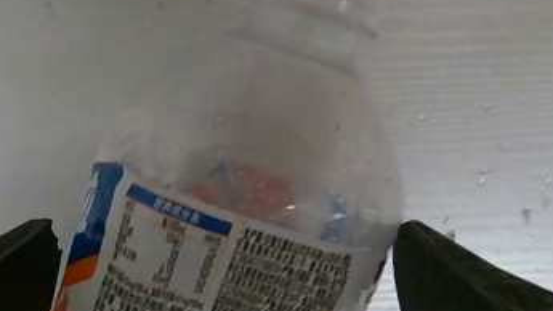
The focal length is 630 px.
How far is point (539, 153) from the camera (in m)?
0.18
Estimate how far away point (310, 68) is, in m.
0.18
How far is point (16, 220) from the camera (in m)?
0.18
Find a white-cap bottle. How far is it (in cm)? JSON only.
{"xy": [241, 215], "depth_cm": 11.6}
